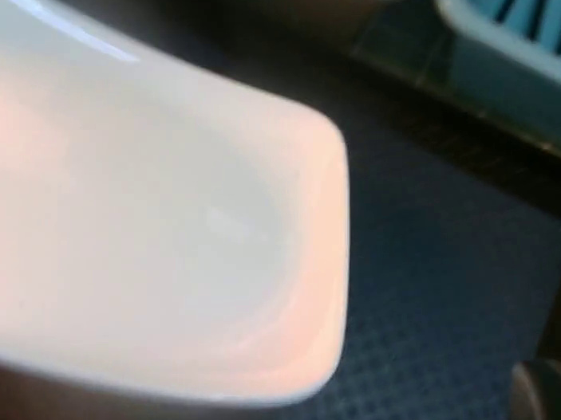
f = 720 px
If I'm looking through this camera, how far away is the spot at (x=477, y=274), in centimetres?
43.5
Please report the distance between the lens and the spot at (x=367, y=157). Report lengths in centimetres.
46.3
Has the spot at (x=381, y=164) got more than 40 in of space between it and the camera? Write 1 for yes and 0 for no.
0
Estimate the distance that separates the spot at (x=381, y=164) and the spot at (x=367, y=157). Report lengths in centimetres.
1.0
